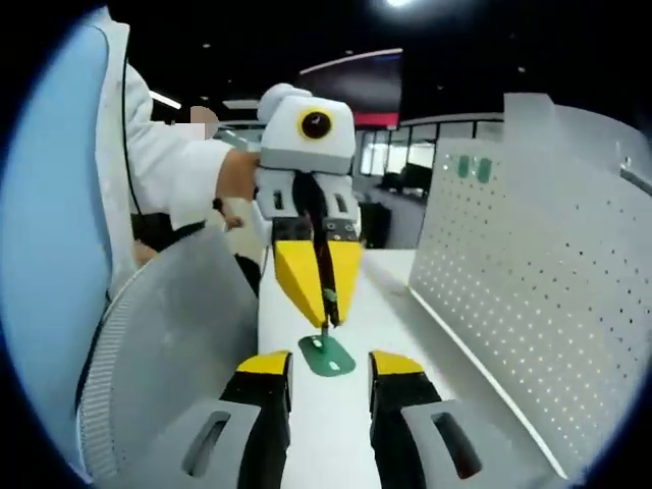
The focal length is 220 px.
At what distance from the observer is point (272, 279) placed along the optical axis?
1.615ft

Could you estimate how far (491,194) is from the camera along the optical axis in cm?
27.5

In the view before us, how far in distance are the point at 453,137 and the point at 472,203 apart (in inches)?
169.18

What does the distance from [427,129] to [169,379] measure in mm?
5296

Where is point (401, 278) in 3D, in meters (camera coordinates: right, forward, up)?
(0.196, 0.565, -0.073)

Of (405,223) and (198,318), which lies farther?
(405,223)

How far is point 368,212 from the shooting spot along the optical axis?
285.0 cm

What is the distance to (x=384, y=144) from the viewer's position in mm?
4857

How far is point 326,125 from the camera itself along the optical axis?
14.1 cm

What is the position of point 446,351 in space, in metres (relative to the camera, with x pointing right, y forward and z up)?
(0.213, 0.322, -0.183)

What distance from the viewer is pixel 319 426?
0.198 meters

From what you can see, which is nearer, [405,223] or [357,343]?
[357,343]

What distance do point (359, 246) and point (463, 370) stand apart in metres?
0.333

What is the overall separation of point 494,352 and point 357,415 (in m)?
0.248

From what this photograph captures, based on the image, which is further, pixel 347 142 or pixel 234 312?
pixel 234 312

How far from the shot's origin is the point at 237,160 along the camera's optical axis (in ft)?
0.690

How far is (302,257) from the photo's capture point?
11.3cm
